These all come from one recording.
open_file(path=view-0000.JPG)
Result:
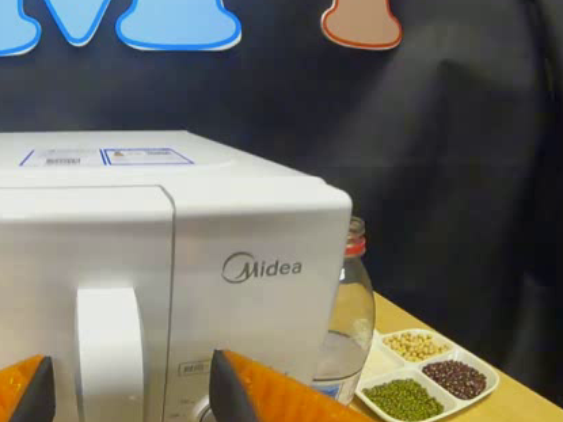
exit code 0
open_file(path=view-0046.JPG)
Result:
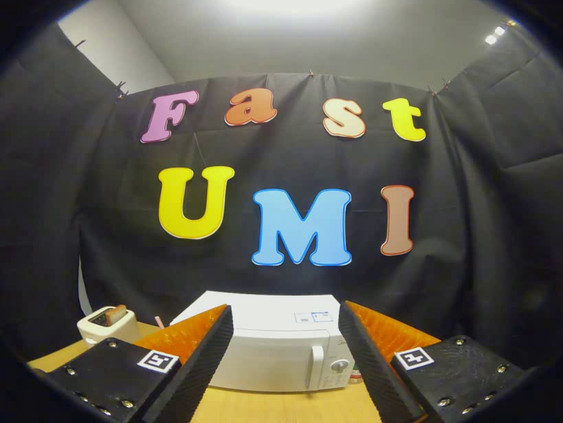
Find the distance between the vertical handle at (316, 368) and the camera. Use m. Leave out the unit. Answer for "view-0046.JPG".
0.356

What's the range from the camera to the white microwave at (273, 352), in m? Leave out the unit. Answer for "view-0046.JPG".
0.363

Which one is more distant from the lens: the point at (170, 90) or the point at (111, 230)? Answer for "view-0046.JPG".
point at (170, 90)

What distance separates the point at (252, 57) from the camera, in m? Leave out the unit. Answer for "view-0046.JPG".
1.617

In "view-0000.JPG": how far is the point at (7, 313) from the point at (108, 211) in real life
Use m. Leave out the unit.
0.056

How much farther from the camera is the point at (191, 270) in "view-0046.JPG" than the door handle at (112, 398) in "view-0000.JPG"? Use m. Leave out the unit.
0.621

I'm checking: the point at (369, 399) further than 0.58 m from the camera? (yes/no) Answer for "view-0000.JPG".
No.

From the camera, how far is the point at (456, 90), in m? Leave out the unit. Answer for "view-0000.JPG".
0.611

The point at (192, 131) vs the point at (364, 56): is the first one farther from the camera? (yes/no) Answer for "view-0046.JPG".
No.

